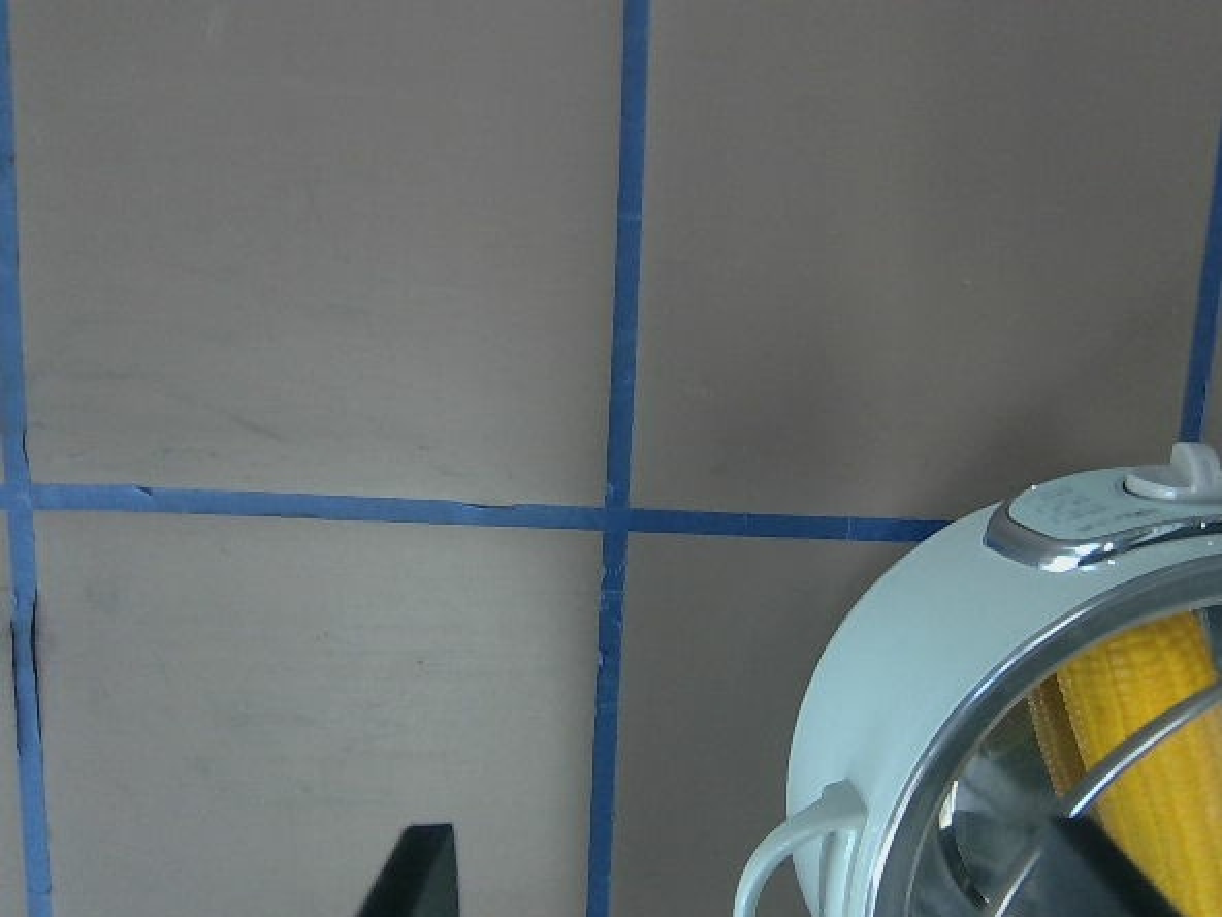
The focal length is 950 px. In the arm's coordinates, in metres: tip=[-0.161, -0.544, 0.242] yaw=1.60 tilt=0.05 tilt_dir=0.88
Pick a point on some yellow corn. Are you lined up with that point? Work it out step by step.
Yellow corn: at (1177, 814)
Where the gripper would land: (672, 554)
Error right in the picture ≈ 0.169 m
Error up in the picture ≈ -0.074 m
Picture right, in the arm's axes = (cos(yaw), sin(yaw)) = (cos(1.60), sin(1.60)) = (-0.029, 1.000)
Picture up, in the arm's axes = (-sin(yaw), cos(yaw)) = (-1.000, -0.029)
Move = error right × picture right + error up × picture up = 0.169 × (-0.029, 1.000) + (-0.074) × (-1.000, -0.029) = (0.069, 0.171) m
Goal = tip + move = (-0.161, -0.544) + (0.069, 0.171) = (-0.092, -0.373) m
Distance to move = √(0.069² + 0.171²) = 0.184 m
Lined up (within 0.02 m)? 0.184 ≥ 0.02, so no
